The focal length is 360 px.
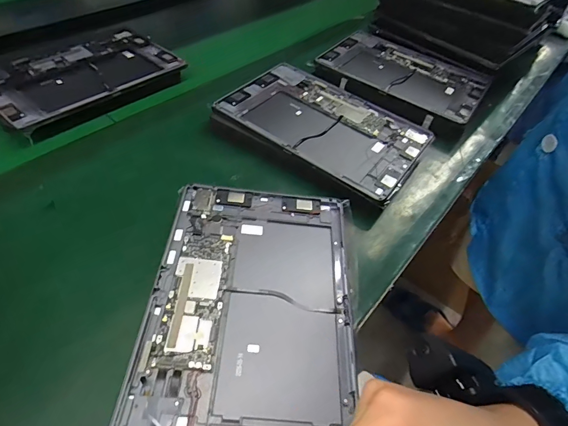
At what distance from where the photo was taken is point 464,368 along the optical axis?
24.3cm

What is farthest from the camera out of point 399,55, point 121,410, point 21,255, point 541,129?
point 399,55

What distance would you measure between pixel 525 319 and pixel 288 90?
0.427 m

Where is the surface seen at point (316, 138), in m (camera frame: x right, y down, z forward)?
(0.041, -0.092, 0.450)

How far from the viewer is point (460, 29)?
56.6 centimetres

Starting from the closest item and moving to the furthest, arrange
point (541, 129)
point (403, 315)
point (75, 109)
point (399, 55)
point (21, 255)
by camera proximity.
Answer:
point (21, 255)
point (541, 129)
point (75, 109)
point (399, 55)
point (403, 315)

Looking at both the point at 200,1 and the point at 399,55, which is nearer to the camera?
the point at 399,55

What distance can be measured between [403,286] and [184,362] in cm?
112.5

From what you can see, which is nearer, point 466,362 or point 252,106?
point 466,362

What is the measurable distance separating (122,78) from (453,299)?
1.092 metres

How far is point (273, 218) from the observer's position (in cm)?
36.8

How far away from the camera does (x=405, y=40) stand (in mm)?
637

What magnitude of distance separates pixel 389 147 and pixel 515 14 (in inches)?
9.98

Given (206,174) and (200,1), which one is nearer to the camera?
(206,174)

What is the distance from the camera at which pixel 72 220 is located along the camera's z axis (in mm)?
371

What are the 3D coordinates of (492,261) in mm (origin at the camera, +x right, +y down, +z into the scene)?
(279, 65, 486)

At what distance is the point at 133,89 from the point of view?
50.8 cm

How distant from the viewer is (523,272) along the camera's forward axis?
1.418ft

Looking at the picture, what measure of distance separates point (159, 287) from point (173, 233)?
0.057 m

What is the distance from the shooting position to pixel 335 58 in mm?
592

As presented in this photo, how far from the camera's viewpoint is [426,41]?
2.011 ft

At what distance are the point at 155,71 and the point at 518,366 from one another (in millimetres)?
550

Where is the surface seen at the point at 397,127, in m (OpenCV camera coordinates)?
(0.152, -0.114, 0.487)
